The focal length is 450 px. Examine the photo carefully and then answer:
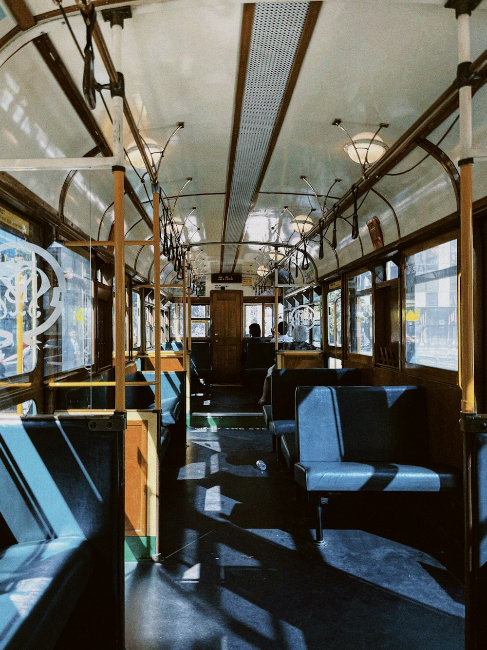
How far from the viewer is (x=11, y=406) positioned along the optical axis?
268cm

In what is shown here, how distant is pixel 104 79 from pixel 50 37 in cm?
56

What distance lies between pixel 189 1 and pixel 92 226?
114 inches

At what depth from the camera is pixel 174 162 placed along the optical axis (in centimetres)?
433

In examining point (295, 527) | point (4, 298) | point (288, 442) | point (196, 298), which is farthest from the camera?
point (196, 298)

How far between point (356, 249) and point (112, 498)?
4760 mm

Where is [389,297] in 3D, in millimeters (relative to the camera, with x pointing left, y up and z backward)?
(-1625, 309, -5062)

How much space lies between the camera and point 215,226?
7.07 meters

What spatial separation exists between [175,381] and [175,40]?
163 inches

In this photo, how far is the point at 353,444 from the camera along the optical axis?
371cm

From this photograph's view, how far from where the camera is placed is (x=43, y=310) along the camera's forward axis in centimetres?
214

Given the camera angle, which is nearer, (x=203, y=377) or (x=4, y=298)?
(x=4, y=298)

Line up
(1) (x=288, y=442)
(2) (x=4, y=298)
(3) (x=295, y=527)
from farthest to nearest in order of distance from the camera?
(1) (x=288, y=442), (3) (x=295, y=527), (2) (x=4, y=298)

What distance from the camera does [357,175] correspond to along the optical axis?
4668 millimetres

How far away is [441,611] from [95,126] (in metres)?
3.73

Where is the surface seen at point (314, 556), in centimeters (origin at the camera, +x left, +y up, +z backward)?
(-47, -154, -303)

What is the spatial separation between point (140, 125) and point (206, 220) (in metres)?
3.21

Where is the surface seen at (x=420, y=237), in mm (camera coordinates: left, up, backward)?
(-1599, 787, -4105)

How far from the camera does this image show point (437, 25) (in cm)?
239

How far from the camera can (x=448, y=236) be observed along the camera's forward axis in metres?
3.70

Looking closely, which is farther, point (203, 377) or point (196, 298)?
point (196, 298)

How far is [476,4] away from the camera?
203 centimetres

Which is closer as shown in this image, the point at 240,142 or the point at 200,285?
the point at 240,142
